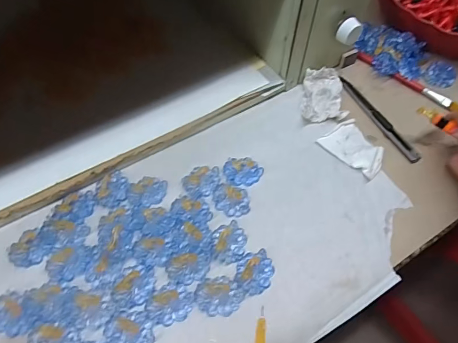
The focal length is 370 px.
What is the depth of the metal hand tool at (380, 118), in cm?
40.5
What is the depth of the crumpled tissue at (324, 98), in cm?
40.9
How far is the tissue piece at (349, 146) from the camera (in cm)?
37.8
